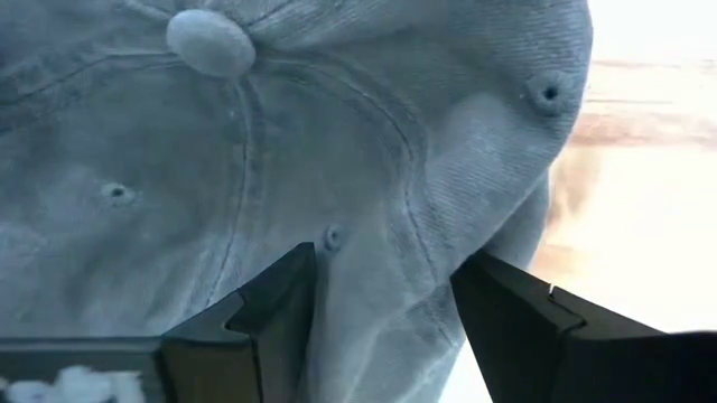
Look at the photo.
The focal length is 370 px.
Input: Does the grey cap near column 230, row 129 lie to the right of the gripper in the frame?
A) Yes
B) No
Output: B
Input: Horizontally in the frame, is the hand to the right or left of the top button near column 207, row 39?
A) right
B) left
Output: A
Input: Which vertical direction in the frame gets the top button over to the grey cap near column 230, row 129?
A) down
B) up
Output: A
